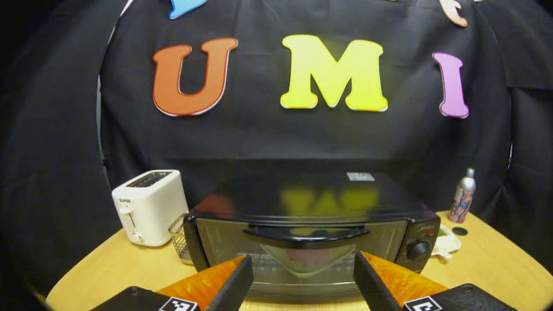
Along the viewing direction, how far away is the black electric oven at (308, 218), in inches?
approx. 8.6 inches

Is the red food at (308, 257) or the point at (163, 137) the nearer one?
the red food at (308, 257)

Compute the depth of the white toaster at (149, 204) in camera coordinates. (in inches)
approx. 14.5 inches

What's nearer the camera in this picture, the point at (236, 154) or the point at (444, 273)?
the point at (444, 273)

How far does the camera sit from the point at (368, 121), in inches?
approx. 22.7 inches

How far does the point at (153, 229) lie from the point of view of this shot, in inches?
approx. 14.9 inches

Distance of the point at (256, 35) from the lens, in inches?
approx. 23.0 inches

